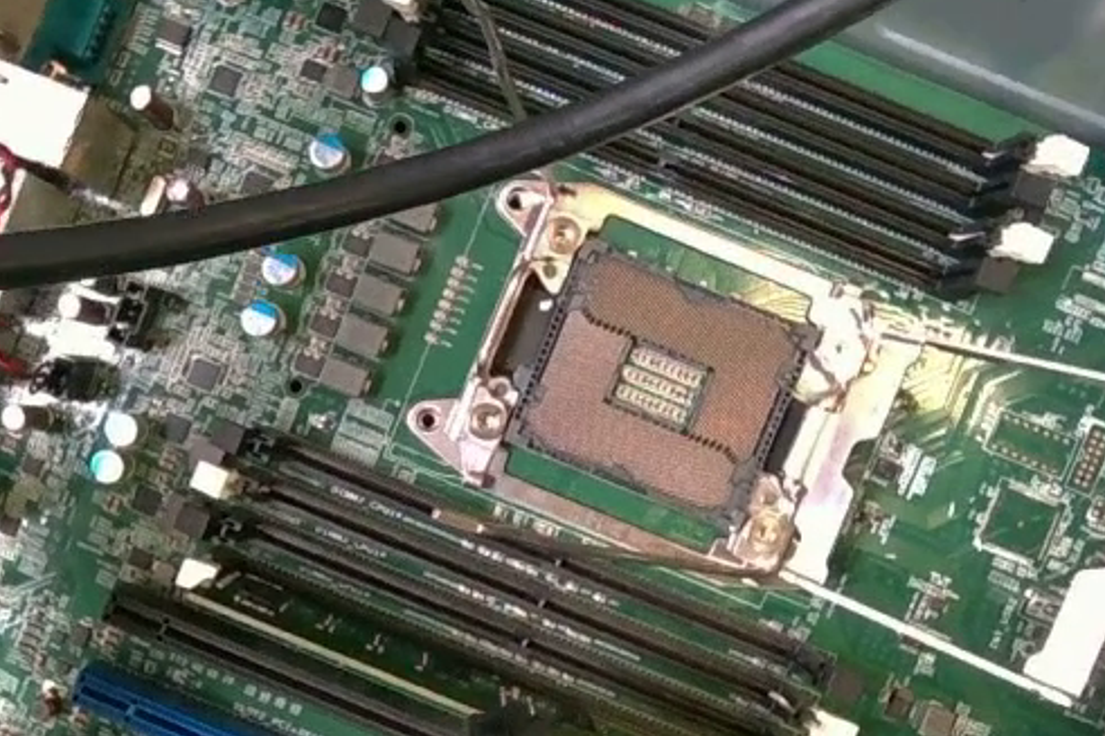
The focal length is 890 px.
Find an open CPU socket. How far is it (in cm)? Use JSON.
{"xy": [678, 379], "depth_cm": 21.0}
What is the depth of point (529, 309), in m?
0.211
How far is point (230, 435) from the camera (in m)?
0.194
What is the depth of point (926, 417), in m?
0.210
